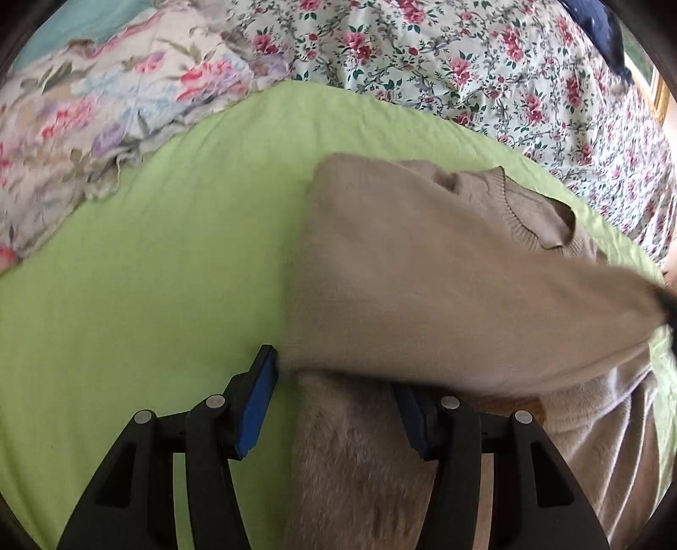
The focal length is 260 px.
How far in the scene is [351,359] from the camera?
9.8 cm

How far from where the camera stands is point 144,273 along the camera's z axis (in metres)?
0.13

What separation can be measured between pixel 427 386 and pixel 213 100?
1.121ft

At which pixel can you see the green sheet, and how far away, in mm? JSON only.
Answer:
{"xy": [148, 275], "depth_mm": 131}

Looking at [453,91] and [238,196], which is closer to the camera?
[238,196]

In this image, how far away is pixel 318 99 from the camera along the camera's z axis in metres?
0.26

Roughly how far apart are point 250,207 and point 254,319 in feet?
0.27

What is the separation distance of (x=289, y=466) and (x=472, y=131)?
0.44 meters

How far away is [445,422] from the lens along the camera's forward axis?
2.65 inches

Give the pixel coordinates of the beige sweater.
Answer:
(423, 275)

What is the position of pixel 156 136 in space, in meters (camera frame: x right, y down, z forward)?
(-0.186, -0.156, 0.196)

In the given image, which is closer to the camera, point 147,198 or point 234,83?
point 147,198

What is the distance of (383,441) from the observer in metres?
0.09

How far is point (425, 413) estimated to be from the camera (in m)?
0.07

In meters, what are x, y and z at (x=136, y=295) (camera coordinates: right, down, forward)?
(-0.116, 0.007, 0.123)

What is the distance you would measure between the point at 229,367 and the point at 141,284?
78 mm

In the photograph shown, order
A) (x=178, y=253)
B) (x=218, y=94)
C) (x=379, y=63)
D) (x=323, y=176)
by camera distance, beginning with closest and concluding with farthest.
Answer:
(x=178, y=253), (x=323, y=176), (x=218, y=94), (x=379, y=63)

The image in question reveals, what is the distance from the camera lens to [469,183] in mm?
195

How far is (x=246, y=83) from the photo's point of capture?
0.25 m

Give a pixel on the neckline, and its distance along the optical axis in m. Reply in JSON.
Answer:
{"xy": [533, 216], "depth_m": 0.227}

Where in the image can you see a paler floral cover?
(85, 110)
